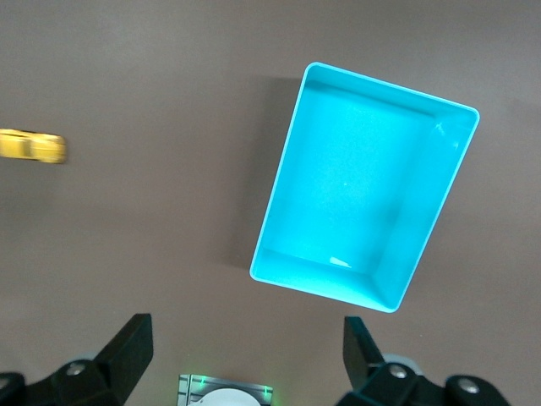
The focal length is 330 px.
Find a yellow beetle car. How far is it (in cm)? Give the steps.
Location: (19, 144)
Edge pixels: (30, 159), (34, 132)
Span in the image = sqrt((34 - 30)^2 + (159 - 132)^2) = 27 px
Physical span ≈ 4.4 cm
Depth = focal length * physical span / span in the image = 330 * 4.4 / 27 = 53.8 cm
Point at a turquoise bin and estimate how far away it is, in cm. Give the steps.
Location: (374, 148)
Edge pixels: (278, 168), (438, 214)
Span in the image = sqrt((438 - 278)^2 + (214 - 168)^2) = 166 px
Physical span ≈ 25.1 cm
Depth = focal length * physical span / span in the image = 330 * 25.1 / 166 = 49.9 cm
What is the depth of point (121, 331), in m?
0.130
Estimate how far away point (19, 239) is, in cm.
59.2
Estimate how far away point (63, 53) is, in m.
0.504
